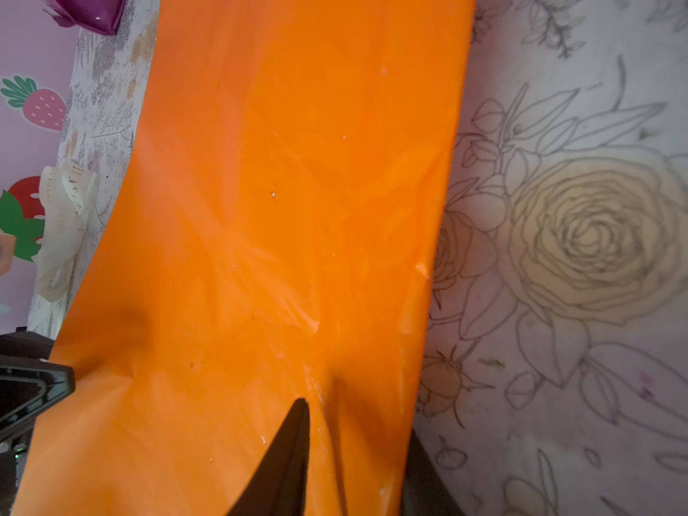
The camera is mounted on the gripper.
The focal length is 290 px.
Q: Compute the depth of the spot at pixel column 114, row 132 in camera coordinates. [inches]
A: about 12.5 inches
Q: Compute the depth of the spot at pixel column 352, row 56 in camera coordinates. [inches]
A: about 3.9 inches
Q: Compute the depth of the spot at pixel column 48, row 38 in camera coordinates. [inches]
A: about 19.9 inches
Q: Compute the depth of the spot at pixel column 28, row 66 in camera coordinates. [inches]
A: about 19.6 inches
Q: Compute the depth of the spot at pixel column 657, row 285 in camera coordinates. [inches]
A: about 2.5 inches
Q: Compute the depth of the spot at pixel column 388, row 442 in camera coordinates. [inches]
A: about 3.4 inches
